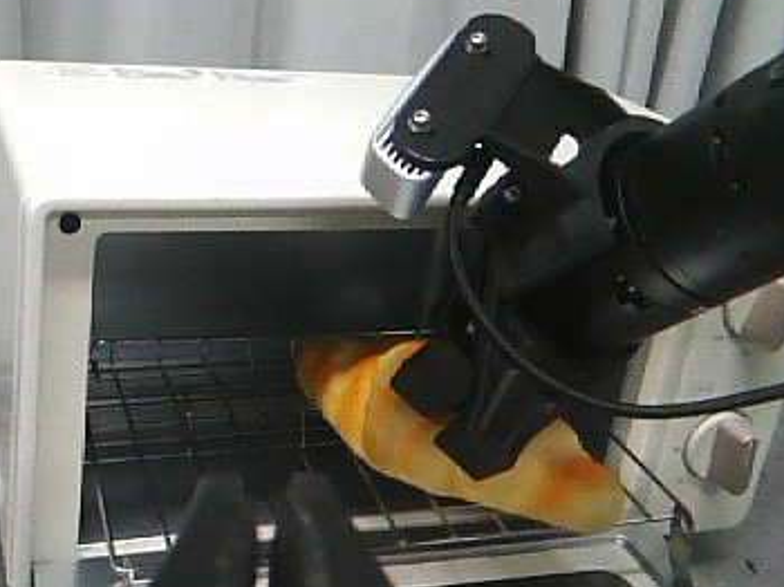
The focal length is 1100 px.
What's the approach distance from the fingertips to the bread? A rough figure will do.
approx. 29 centimeters
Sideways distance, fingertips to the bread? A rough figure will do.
12 centimeters to the right
